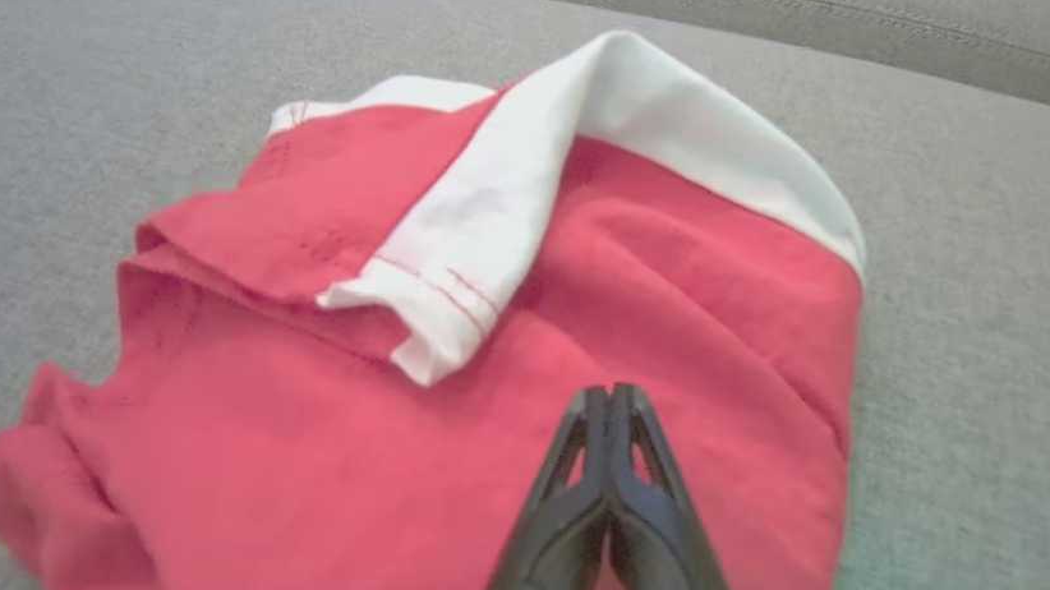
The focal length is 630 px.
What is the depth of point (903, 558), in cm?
14.0
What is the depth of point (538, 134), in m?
0.129
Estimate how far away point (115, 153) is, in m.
0.203
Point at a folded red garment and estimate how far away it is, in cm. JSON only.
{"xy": [294, 483], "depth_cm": 10.0}
